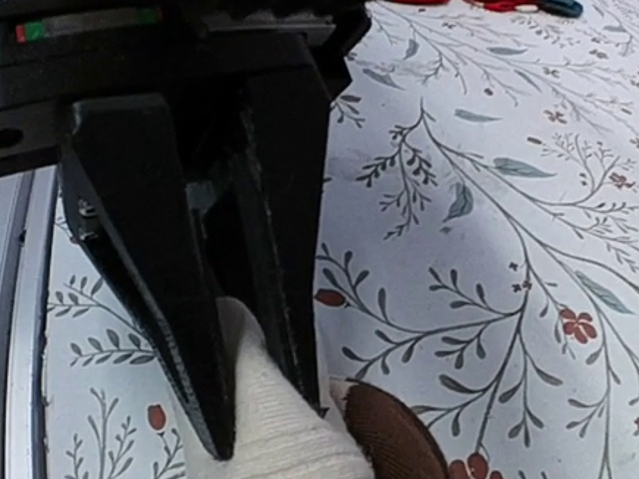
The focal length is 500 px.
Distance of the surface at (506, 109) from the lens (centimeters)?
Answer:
26.1 centimeters or so.
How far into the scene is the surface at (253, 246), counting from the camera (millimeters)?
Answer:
About 105 millimeters from the camera.
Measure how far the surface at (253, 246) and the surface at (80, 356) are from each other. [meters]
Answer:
Roughly 0.087 meters in a straight line.
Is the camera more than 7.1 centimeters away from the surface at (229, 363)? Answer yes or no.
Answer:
Yes.
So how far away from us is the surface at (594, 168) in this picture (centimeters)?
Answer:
22.8 centimeters, roughly.
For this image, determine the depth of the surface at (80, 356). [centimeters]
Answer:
Depth: 15.0 centimeters.
